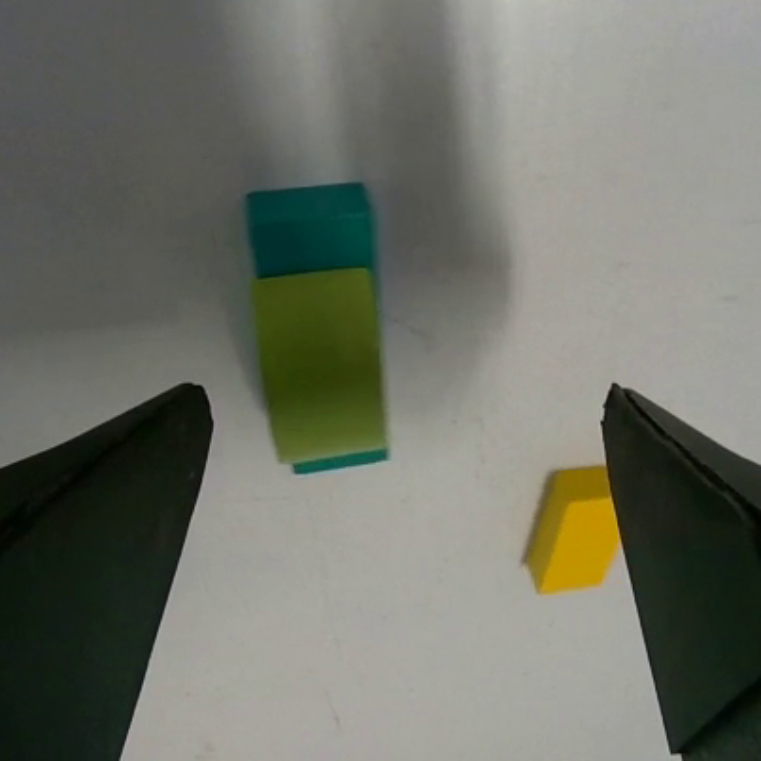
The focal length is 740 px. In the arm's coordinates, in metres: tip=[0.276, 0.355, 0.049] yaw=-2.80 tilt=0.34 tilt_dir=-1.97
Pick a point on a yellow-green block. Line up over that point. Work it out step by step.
Yellow-green block: at (316, 318)
Where the gripper would land: (378, 305)
Gap right in the picture: about -0.015 m
Gap up in the picture: about 0.014 m
Picture right, in the arm's axes = (cos(yaw), sin(yaw)) = (cos(-2.80), sin(-2.80)) = (-0.942, -0.335)
Picture up, in the arm's axes = (-sin(yaw), cos(yaw)) = (0.335, -0.942)
Move = gap right * picture right + gap up * picture up = -0.015 * (-0.942, -0.335) + 0.014 * (0.335, -0.942) = (0.019, -0.008) m
Target = tip + move = (0.276, 0.355) + (0.019, -0.008) = (0.295, 0.347) m
Length of the move = sqrt(0.019^2 + (-0.008)^2) = 0.021 m
Already lined up (within 0.02 m)? 0.021 >= 0.02, so no
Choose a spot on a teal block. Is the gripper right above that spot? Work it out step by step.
Teal block: at (304, 231)
Where the gripper would land: (378, 305)
Gap right in the picture: about -0.015 m
Gap up in the picture: about 0.029 m
Picture right, in the arm's axes = (cos(yaw), sin(yaw)) = (cos(-2.80), sin(-2.80)) = (-0.942, -0.335)
Picture up, in the arm's axes = (-sin(yaw), cos(yaw)) = (0.335, -0.942)
Move = gap right * picture right + gap up * picture up = -0.015 * (-0.942, -0.335) + 0.029 * (0.335, -0.942) = (0.024, -0.022) m
Target = tip + move = (0.276, 0.355) + (0.024, -0.022) = (0.300, 0.333) m
Length of the move = sqrt(0.024^2 + (-0.022)^2) = 0.033 m
Lined up (within 0.02 m)? 0.033 >= 0.02, so no
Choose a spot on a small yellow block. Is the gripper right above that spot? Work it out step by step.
Small yellow block: at (576, 539)
Where the gripper would land: (378, 305)
Gap right in the picture: about 0.058 m
Gap up in the picture: about -0.096 m
Picture right, in the arm's axes = (cos(yaw), sin(yaw)) = (cos(-2.80), sin(-2.80)) = (-0.942, -0.335)
Picture up, in the arm's axes = (-sin(yaw), cos(yaw)) = (0.335, -0.942)
Move = gap right * picture right + gap up * picture up = 0.058 * (-0.942, -0.335) + (-0.096) * (0.335, -0.942) = (-0.087, 0.071) m
Target = tip + move = (0.276, 0.355) + (-0.087, 0.071) = (0.189, 0.426) m
Length of the move = sqrt((-0.087)^2 + 0.071^2) = 0.112 m
Lined up (within 0.02 m)? 0.112 >= 0.02, so no
